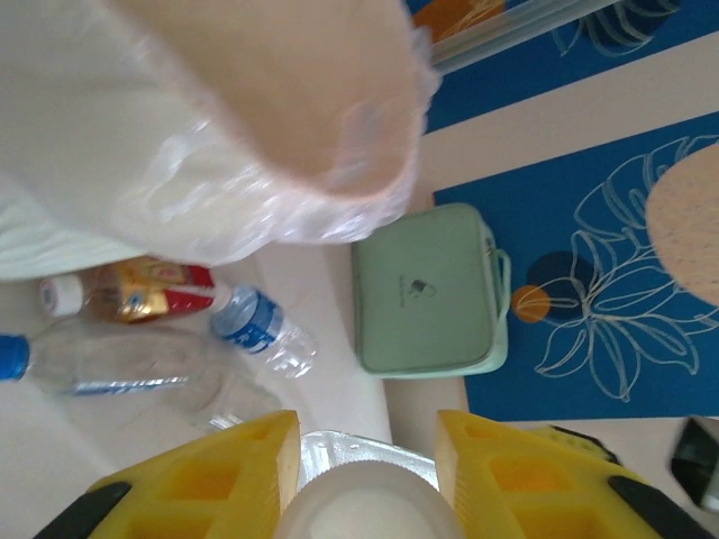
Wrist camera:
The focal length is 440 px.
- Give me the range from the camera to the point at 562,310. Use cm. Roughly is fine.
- 70 cm
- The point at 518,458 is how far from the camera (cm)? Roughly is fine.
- 7 cm
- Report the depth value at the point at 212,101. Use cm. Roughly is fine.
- 12 cm
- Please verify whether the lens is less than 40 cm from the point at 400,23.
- Yes
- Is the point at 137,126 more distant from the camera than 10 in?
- No
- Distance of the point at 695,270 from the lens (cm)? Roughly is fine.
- 62 cm
